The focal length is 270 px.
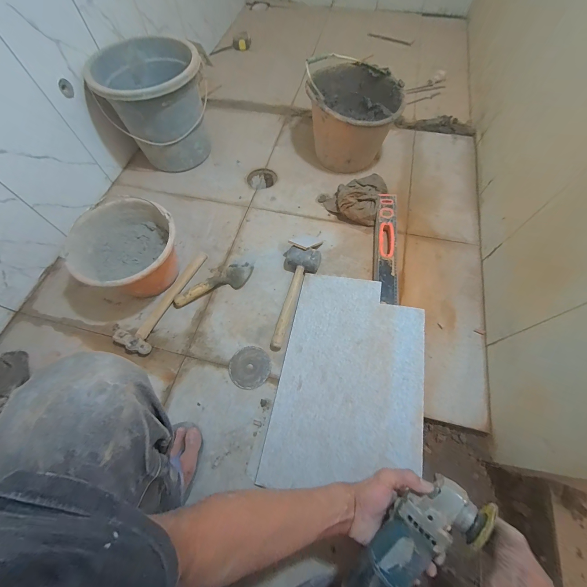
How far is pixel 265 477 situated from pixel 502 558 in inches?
15.33

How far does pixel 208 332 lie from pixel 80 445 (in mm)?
486

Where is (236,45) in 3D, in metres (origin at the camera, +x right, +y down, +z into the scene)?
(-0.287, -1.246, 1.367)

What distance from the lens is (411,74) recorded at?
3.998ft

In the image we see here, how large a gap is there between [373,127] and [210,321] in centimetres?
71.6

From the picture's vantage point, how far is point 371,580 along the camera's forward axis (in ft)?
1.154

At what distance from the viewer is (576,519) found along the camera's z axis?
0.511 metres

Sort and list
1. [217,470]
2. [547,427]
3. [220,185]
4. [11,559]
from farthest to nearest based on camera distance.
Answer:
[220,185], [217,470], [547,427], [11,559]

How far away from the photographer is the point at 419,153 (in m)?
1.008

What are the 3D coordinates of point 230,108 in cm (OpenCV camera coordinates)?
(-26.7, -78.3, 114.8)

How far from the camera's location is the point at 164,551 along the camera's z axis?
0.223 meters

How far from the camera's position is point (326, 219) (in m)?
0.864

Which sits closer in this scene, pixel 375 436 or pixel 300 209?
pixel 375 436

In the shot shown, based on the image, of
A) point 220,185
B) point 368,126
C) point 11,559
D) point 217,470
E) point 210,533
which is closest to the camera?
point 11,559

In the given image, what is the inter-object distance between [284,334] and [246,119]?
0.938 m

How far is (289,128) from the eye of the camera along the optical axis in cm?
106.4

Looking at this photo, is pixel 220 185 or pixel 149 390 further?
pixel 220 185

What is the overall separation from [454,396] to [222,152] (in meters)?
1.061

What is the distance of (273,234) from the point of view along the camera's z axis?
83.7 cm

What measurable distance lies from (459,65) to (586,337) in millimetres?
1435

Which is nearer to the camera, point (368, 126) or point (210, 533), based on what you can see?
point (210, 533)

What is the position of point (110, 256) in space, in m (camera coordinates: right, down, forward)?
(-0.481, -0.098, 0.716)

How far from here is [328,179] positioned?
943 millimetres
